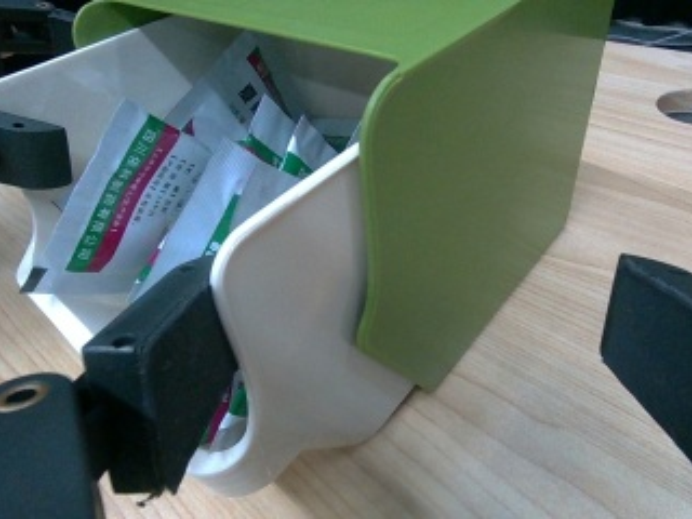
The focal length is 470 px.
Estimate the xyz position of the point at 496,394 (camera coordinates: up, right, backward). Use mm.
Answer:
(-51, 57, -175)

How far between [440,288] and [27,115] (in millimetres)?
149

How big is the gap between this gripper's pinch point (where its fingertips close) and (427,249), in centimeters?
2.1

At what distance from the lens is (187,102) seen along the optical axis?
181 millimetres

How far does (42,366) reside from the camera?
0.731 ft

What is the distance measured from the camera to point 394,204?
107 millimetres

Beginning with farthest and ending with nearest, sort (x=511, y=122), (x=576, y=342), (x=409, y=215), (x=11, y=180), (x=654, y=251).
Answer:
1. (x=654, y=251)
2. (x=576, y=342)
3. (x=11, y=180)
4. (x=511, y=122)
5. (x=409, y=215)

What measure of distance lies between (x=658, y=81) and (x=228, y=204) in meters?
0.331

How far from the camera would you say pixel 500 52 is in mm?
116

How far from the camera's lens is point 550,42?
0.445 feet

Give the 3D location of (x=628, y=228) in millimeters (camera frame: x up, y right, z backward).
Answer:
(16, 141, -225)

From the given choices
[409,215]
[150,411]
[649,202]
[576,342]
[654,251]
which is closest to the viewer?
[150,411]

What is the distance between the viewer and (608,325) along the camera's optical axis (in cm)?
9.4

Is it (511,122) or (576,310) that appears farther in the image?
(576,310)

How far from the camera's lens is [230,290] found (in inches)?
3.02

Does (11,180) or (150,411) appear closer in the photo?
(150,411)

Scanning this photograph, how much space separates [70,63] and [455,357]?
17.3cm

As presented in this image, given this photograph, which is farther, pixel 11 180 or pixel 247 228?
pixel 11 180

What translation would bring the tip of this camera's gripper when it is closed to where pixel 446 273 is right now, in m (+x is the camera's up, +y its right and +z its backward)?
(0.004, 0.015, -0.032)

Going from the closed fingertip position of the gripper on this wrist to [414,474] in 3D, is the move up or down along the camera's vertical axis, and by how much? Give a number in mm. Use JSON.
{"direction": "down", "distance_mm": 65}

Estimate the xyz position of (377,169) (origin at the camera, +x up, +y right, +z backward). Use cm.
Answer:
(1.8, 0.6, -9.4)

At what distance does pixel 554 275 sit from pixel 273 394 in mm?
161

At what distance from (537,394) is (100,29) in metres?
0.207

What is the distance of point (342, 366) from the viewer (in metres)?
0.130

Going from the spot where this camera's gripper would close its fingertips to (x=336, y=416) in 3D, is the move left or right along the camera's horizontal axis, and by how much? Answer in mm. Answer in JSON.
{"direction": "left", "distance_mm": 19}

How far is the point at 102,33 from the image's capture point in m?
0.171

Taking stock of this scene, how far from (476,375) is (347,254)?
0.111 meters
